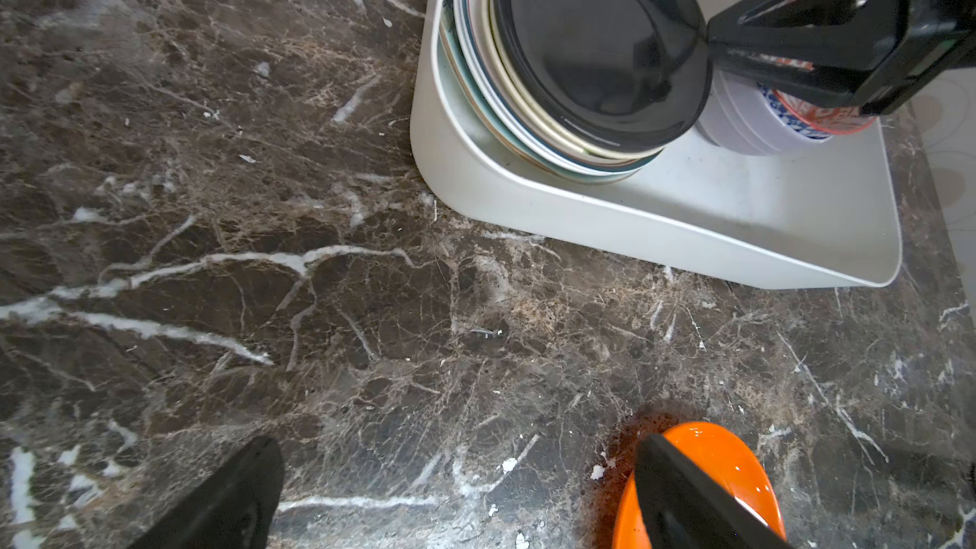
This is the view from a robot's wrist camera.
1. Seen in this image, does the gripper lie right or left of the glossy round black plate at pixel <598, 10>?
left
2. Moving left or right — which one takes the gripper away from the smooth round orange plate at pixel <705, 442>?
left
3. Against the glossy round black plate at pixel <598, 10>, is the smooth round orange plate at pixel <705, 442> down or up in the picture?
down
